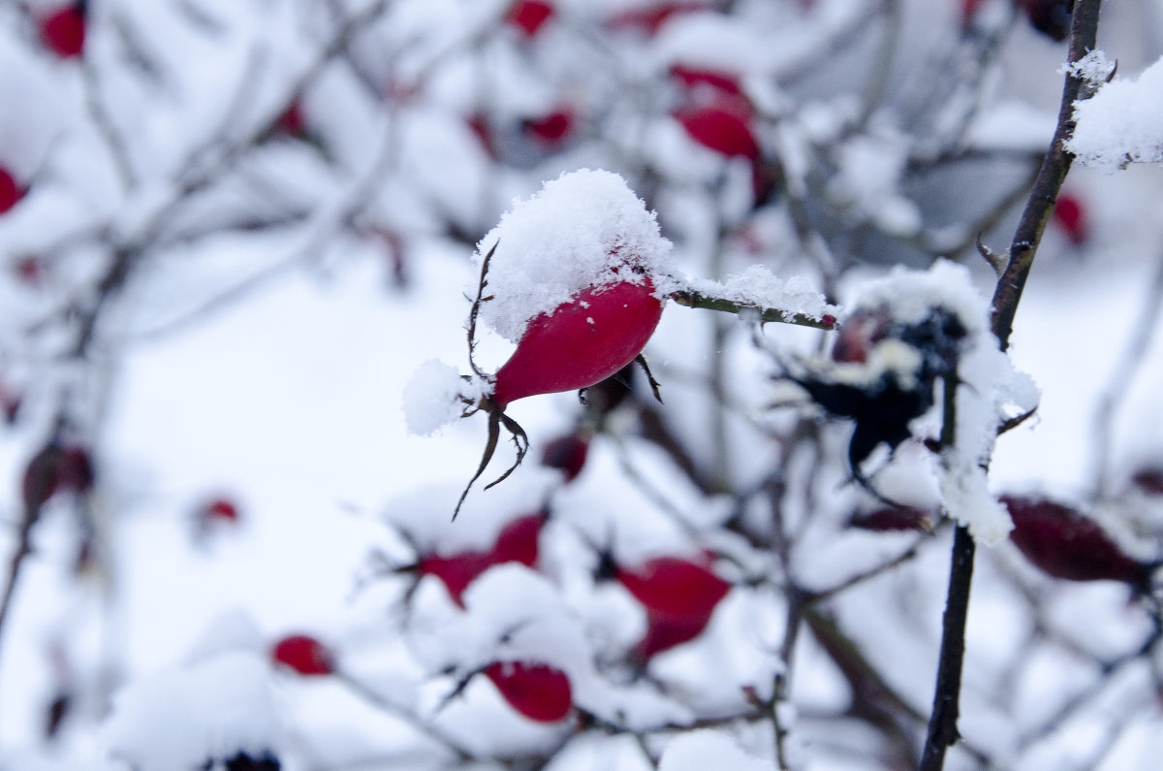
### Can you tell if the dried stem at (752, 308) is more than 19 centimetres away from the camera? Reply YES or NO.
NO.

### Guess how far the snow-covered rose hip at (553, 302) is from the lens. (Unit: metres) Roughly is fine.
0.10 metres or so.

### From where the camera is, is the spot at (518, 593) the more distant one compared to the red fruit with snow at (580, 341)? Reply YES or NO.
YES.

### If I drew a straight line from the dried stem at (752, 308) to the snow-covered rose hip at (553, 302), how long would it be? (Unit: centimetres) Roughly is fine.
Around 2 centimetres, point to point.

